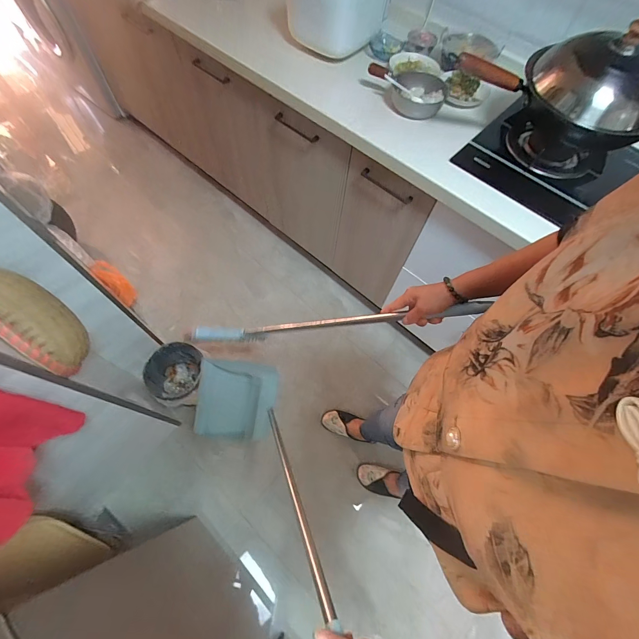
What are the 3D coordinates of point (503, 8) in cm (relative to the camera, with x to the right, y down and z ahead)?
(49.8, -84.2, 84.1)

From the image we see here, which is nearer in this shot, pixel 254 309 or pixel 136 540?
pixel 136 540

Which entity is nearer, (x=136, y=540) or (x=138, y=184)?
(x=136, y=540)

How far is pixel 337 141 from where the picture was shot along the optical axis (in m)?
0.94

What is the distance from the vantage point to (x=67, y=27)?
1660 millimetres

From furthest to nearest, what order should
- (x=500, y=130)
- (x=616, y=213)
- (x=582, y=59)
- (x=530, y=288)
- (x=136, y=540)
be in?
(x=136, y=540) → (x=500, y=130) → (x=582, y=59) → (x=530, y=288) → (x=616, y=213)

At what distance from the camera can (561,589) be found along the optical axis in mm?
191

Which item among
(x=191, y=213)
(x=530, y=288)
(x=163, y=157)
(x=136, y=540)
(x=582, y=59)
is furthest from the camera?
(x=163, y=157)

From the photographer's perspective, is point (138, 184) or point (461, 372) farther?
point (138, 184)

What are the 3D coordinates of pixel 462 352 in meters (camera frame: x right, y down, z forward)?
(0.140, 0.032, 0.304)

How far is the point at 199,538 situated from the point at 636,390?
3.886ft

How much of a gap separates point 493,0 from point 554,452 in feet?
3.84

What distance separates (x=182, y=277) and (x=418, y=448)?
4.722 feet

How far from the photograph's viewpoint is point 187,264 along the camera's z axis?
1.60 m

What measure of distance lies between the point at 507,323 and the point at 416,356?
121.7 cm

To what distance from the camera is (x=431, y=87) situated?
888mm

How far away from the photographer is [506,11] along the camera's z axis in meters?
0.85

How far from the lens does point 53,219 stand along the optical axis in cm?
135.4

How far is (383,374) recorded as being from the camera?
1.43 meters

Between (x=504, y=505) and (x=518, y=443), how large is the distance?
2.10 inches

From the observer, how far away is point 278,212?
1416 mm

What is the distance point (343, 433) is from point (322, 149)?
1028 millimetres

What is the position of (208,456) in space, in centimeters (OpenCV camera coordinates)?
(-44.2, 54.6, 123.7)
